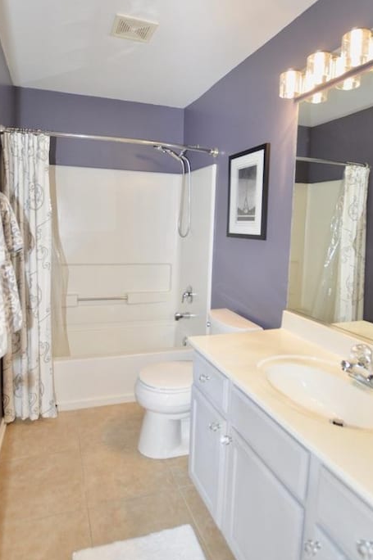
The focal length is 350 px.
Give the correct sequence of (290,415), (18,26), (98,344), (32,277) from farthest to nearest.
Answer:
(98,344) → (32,277) → (18,26) → (290,415)

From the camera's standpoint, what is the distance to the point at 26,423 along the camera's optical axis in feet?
7.94

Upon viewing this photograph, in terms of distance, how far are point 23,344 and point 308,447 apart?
6.48 ft

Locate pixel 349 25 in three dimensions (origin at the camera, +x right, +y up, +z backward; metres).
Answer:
(0.67, 1.04, -1.38)

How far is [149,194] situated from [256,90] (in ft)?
4.61

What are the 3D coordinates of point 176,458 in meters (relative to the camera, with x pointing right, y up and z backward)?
(-0.06, -1.02, -2.14)

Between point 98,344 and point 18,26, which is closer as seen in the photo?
point 18,26

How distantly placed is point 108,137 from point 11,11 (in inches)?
35.4

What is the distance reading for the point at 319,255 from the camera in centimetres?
171

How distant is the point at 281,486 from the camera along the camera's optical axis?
44.0 inches

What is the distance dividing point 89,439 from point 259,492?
53.9 inches

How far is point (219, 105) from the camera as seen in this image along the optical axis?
2451mm

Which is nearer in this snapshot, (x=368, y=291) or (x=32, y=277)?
(x=368, y=291)

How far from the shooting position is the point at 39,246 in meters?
2.30

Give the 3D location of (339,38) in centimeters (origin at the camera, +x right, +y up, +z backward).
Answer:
(65, 103, -143)

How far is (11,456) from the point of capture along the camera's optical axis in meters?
2.09

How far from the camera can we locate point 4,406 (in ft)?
7.69

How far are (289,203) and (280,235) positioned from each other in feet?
0.58

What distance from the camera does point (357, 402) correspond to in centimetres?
128

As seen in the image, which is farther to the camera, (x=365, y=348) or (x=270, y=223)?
(x=270, y=223)

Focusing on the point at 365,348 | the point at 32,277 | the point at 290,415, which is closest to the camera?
the point at 290,415

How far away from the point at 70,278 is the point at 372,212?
7.91 ft

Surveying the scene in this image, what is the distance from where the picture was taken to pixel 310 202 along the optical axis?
172 cm
